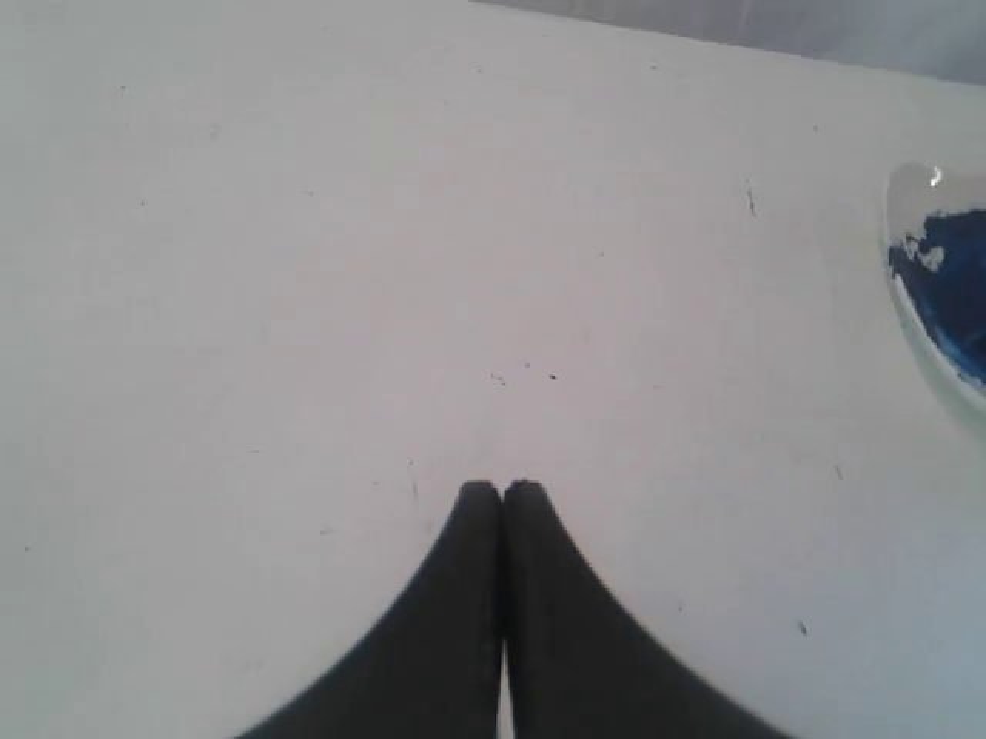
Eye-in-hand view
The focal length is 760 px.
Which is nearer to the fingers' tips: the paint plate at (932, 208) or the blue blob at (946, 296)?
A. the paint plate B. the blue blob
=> B
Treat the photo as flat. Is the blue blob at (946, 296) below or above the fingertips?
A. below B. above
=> B
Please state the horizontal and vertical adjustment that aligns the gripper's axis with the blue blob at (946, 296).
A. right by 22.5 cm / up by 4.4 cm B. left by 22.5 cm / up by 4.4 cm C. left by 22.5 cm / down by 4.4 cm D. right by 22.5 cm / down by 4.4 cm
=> D
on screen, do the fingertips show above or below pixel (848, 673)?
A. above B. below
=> A
